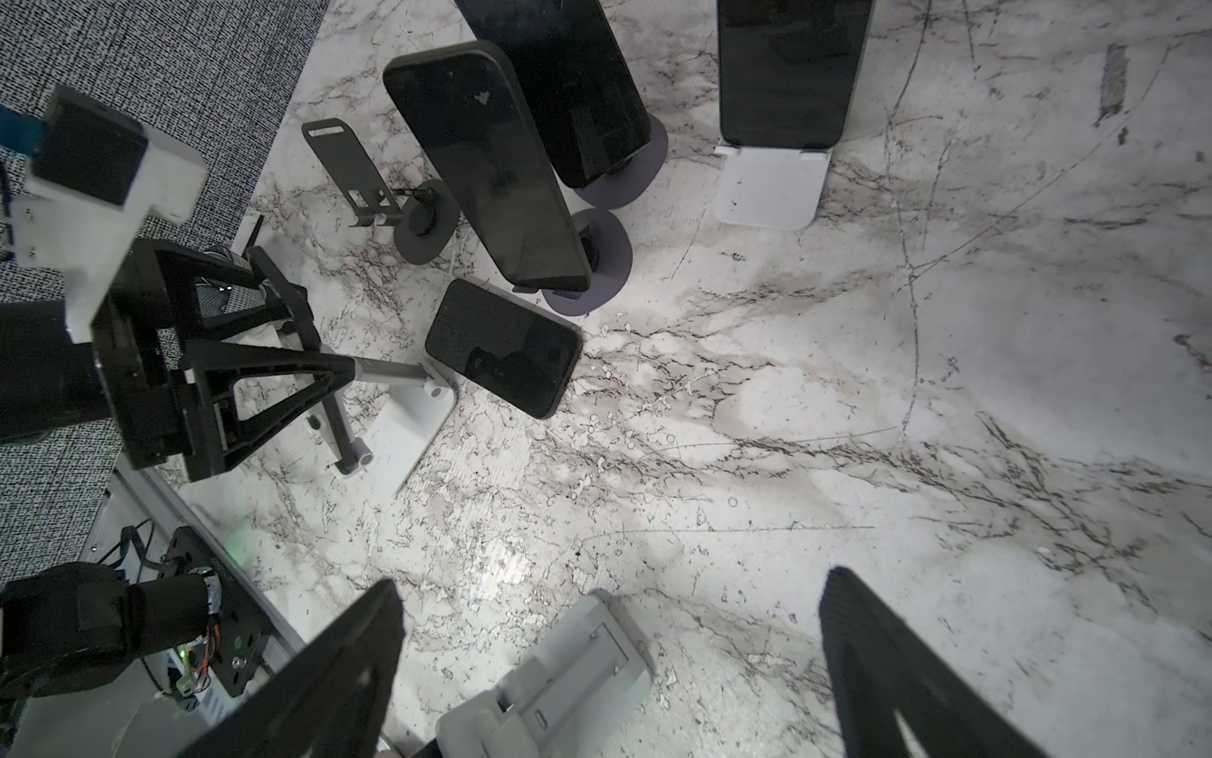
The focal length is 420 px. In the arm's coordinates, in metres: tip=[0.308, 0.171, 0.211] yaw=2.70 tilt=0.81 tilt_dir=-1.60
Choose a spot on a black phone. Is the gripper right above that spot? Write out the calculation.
Black phone: pixel (452, 88)
Going straight down, the gripper lands at: (706, 525)
Offset right in the image ≈ -0.074 m
Offset up in the image ≈ 0.187 m
Image right, in the arm's axes = (cos(yaw), sin(yaw)) = (cos(2.70), sin(2.70)) = (-0.904, 0.427)
Image up, in the arm's axes = (-sin(yaw), cos(yaw)) = (-0.427, -0.904)
Move = offset right × image right + offset up × image up = -0.074 × (-0.904, 0.427) + 0.187 × (-0.427, -0.904) = (-0.013, -0.201) m
New position = tip + move = (0.308, 0.171) + (-0.013, -0.201) = (0.295, -0.030) m
Distance to move = √((-0.013)² + (-0.201)²) = 0.201 m
Lined up (within 0.02 m)? 0.201 ≥ 0.02, so no
